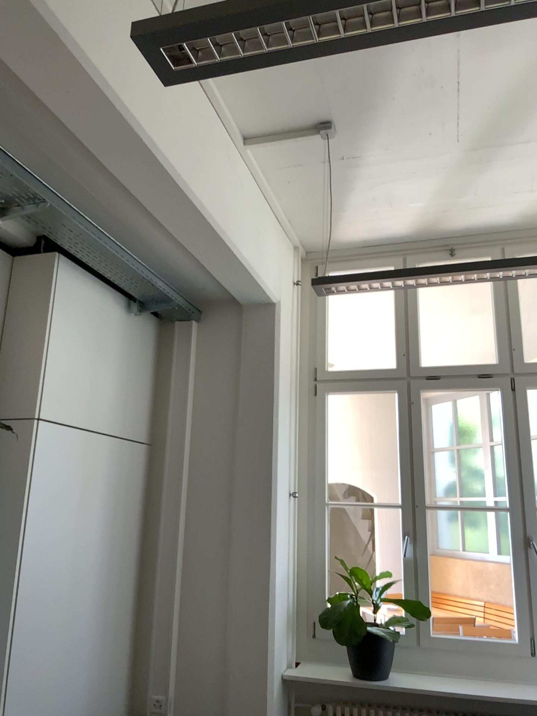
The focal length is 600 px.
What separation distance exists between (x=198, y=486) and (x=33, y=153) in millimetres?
2067

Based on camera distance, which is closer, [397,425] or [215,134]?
[215,134]

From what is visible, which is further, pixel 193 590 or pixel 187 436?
pixel 187 436

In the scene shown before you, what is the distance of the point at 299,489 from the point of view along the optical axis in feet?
12.5

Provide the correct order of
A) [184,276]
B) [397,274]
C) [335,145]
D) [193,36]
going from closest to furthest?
[193,36] < [397,274] < [335,145] < [184,276]

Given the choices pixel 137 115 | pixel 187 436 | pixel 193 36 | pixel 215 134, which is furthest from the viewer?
pixel 187 436

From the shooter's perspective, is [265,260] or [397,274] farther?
[265,260]

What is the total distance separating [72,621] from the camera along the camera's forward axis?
9.42ft

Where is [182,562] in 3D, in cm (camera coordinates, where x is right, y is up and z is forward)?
(-49, -122, 346)

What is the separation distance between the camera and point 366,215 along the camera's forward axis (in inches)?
147

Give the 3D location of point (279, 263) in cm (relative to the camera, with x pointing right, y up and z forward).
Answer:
(8, 56, 382)

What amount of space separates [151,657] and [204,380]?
1601 millimetres

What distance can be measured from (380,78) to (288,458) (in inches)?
85.3

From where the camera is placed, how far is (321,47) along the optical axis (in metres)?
1.17

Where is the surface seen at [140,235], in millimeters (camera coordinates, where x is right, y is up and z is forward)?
(-628, 569, 2953)

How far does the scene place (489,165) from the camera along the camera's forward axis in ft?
10.3

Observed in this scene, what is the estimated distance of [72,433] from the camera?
9.69 ft

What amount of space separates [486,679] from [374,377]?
1.84 meters

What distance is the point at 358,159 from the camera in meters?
3.13

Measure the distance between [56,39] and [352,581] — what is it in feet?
10.2

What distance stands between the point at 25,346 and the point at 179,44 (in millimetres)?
1971

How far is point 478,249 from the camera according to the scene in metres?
4.00

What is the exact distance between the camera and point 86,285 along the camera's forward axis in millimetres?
3139
